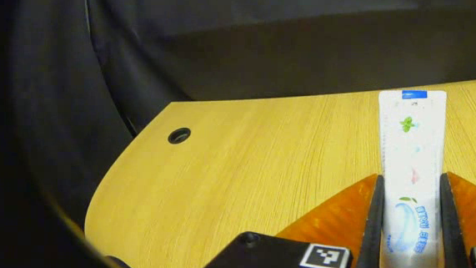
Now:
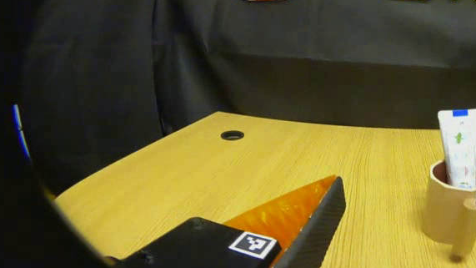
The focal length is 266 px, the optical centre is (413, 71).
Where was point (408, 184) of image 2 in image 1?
hidden
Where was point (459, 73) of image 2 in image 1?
[435, 14]
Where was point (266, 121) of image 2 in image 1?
[218, 106]
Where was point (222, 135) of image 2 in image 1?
[170, 138]
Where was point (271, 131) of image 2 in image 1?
[218, 122]
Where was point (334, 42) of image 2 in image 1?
out of view
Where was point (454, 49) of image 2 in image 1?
out of view
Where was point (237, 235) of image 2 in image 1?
on the gripper
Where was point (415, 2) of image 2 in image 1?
out of view
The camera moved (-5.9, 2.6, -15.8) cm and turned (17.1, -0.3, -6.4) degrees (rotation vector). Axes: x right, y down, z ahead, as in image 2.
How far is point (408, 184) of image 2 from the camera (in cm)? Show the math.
Match in image 1: hidden, so can't triangulate
Depth by eye ≈ 35.7 cm
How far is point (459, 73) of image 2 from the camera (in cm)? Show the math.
Match in image 1: (435, 14)
Lens distortion: too large to triangulate
Depth by eye ≈ 59.1 cm
